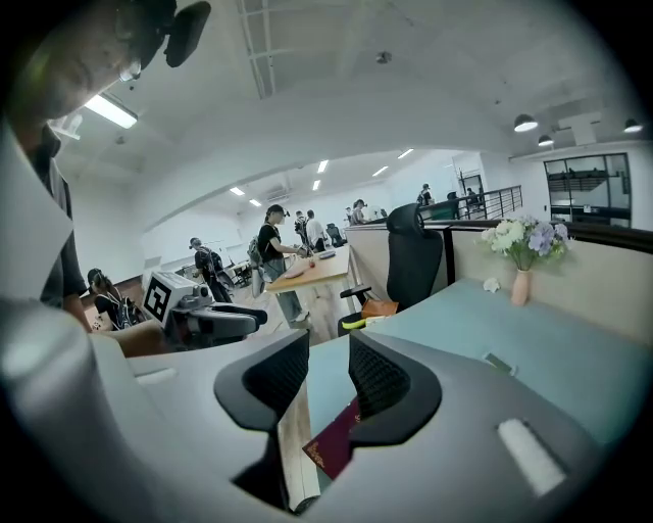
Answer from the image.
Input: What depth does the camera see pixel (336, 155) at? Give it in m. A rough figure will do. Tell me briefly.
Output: Measured from the camera, pixel (336, 155) is 2.09 m away.
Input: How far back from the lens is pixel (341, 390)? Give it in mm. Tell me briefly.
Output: From the lens, pixel (341, 390) is about 322 mm away.
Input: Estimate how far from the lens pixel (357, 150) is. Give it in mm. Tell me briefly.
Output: Pixel (357, 150) appears at a camera distance of 2116 mm.
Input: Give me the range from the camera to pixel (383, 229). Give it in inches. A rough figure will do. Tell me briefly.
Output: Pixel (383, 229) is at a depth of 50 in.
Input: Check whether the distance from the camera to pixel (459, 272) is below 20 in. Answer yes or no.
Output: No
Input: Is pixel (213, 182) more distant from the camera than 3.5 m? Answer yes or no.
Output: No
